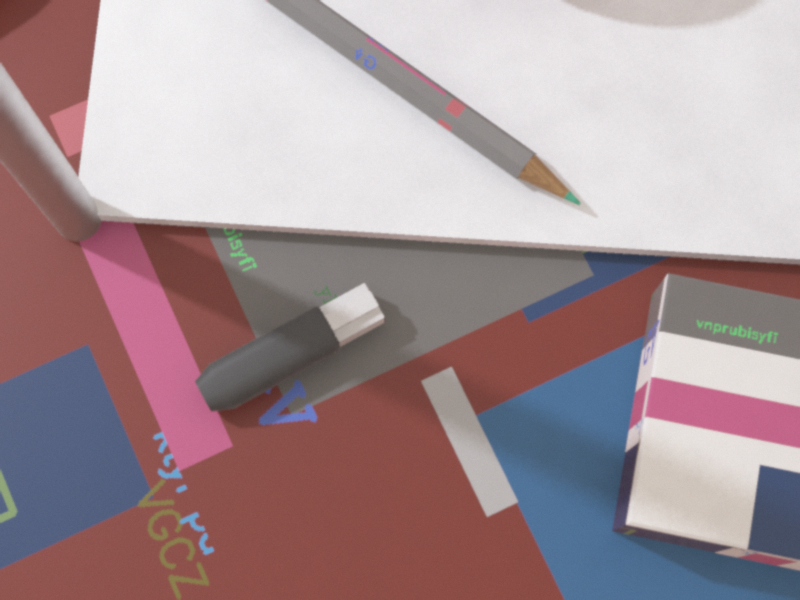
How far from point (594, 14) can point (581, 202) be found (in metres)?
0.060

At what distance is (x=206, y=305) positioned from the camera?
15.64 inches

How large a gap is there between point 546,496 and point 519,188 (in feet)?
0.294

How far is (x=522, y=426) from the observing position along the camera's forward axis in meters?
0.389

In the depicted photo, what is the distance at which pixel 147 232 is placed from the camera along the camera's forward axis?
15.85 inches

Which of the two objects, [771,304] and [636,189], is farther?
[636,189]

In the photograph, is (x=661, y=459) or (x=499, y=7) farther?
(x=499, y=7)

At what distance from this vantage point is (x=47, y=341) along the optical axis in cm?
39.4

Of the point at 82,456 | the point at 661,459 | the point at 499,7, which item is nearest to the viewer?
the point at 661,459

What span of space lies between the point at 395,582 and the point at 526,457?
0.051 metres

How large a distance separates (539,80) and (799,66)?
7.8 cm

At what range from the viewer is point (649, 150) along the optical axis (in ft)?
1.320

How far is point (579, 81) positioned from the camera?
1.337ft

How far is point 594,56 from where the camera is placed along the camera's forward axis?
0.409 m

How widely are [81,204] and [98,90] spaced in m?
0.045

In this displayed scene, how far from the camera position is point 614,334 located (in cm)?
39.6

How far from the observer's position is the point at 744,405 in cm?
36.5

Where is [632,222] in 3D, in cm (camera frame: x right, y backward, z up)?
(6.8, -39.7, 2.3)

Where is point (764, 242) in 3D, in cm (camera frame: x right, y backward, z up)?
(10.6, -39.6, 1.7)

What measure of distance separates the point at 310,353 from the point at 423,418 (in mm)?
38

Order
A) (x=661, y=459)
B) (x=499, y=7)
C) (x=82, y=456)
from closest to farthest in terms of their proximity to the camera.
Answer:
(x=661, y=459), (x=82, y=456), (x=499, y=7)

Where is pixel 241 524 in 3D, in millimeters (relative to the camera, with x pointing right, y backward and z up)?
(-45, -382, -63)
